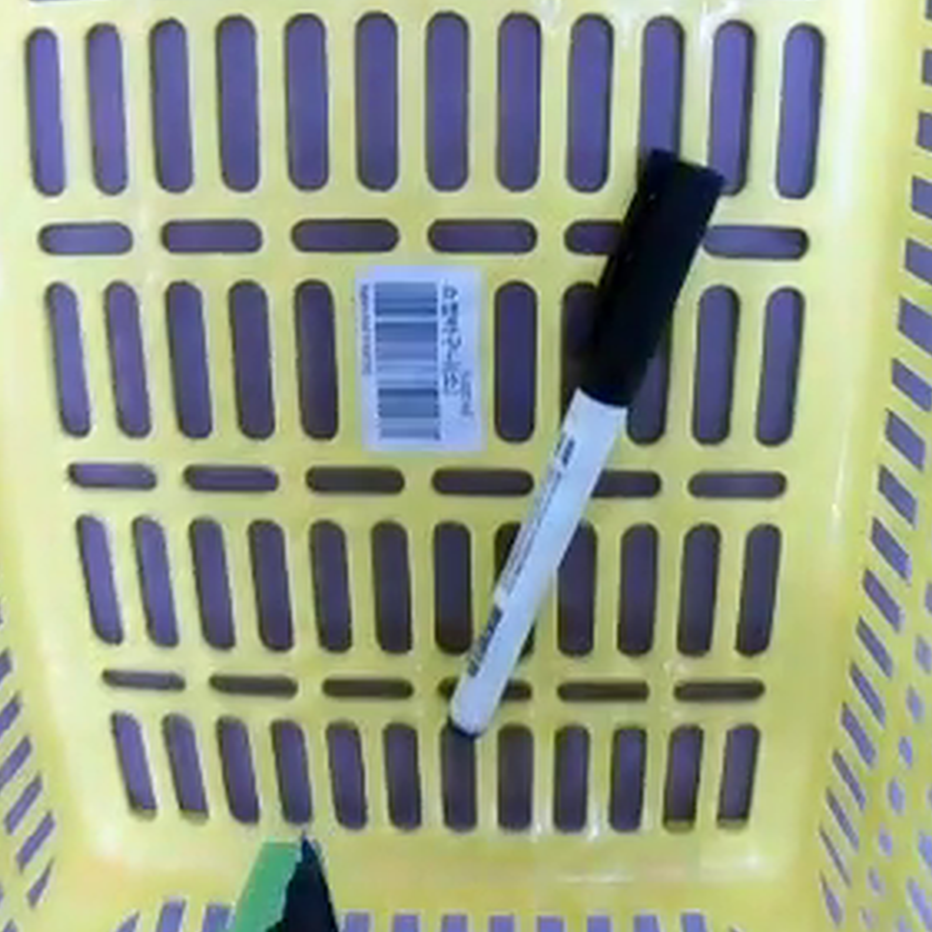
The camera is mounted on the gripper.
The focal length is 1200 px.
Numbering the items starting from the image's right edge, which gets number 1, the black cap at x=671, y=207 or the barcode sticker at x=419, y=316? the black cap
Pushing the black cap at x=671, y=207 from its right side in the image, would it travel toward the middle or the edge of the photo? the middle
